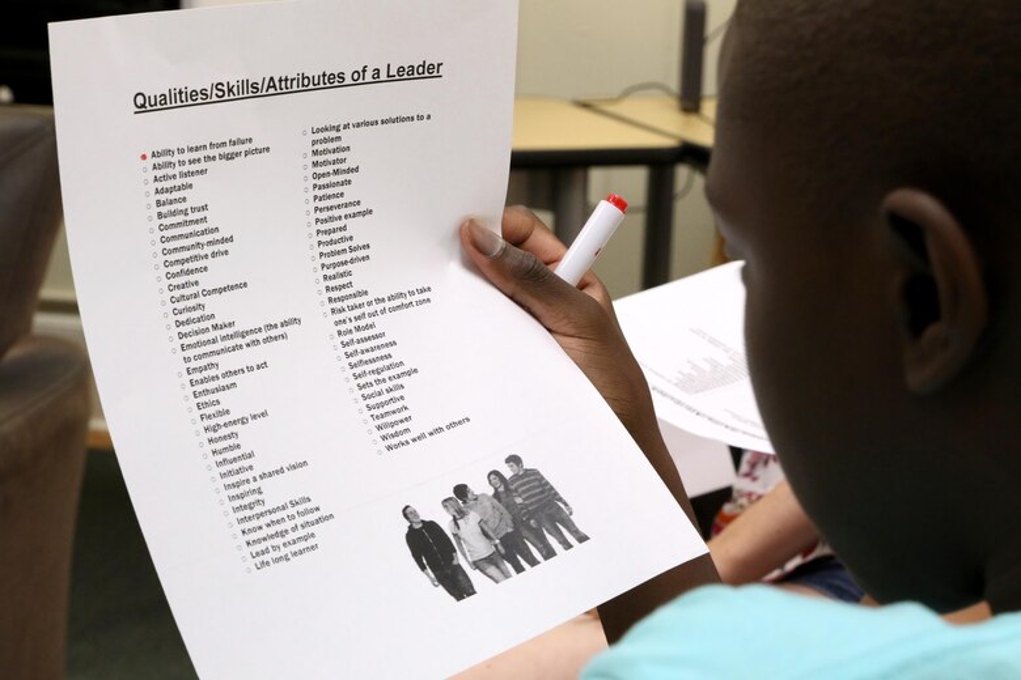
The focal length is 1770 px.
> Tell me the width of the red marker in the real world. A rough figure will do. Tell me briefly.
For the red marker, the width is 16 mm.
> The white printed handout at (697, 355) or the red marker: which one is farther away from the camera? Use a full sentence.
Comparing the red marker and the white printed handout at (697, 355), the more distant object is the white printed handout.
